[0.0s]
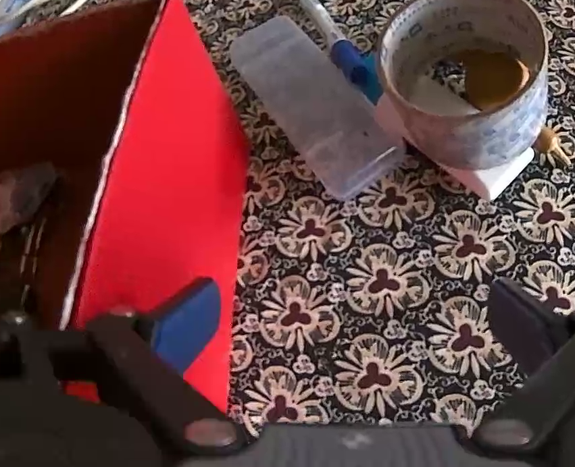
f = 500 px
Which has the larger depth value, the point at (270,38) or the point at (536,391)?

The point at (270,38) is further.

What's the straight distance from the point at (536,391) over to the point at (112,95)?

About 10.9 inches apart.

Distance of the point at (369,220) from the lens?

Around 10.8 inches.

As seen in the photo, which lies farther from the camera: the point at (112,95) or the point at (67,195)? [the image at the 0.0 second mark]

The point at (67,195).

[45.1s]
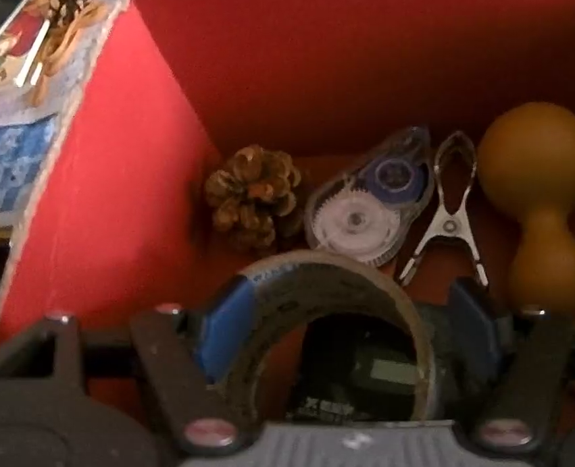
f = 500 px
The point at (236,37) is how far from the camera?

It's 7.9 inches away.

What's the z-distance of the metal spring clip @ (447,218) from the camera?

I'd say 8.7 inches.

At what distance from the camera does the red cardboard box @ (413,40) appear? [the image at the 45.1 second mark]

That's 7.5 inches.

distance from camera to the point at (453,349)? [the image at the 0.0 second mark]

About 9.1 inches.

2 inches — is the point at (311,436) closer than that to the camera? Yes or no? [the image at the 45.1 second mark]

No.

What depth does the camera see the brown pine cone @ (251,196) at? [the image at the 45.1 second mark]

Looks like 9.0 inches.

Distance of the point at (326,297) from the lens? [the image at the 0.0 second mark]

Estimated at 10.3 inches.

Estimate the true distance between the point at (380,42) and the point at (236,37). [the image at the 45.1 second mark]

roughly 2.4 inches

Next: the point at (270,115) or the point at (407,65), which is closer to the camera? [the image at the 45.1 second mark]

The point at (407,65) is nearer the lens.

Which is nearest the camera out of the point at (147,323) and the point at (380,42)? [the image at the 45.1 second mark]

The closer one is the point at (147,323).

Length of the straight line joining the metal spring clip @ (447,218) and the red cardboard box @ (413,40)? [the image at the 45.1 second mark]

Roughly 3.2 inches in a straight line.

